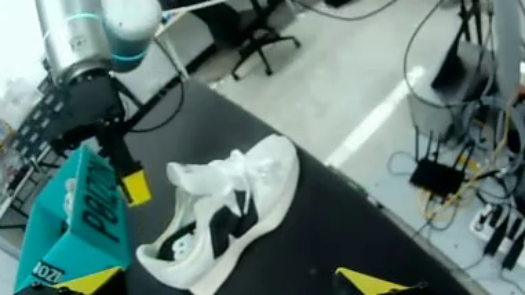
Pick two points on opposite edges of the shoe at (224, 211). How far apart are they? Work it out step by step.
True size ≈ 15.1 cm
Endpoints: (174, 164), (254, 239)
Size in pixels = sqrt((254 - 174)^2 + (239 - 164)^2) = 110 px
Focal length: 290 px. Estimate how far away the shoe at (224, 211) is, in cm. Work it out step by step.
Depth = focal length * true size / size in pixels = 290 * 15.1 / 110 = 39.8 cm
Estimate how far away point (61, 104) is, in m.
2.54
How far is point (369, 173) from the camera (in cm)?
123.0
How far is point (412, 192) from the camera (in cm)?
94.8
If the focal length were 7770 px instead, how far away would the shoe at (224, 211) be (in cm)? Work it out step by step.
Depth = focal length * true size / size in pixels = 7770 * 15.1 / 110 = 1066.6 cm
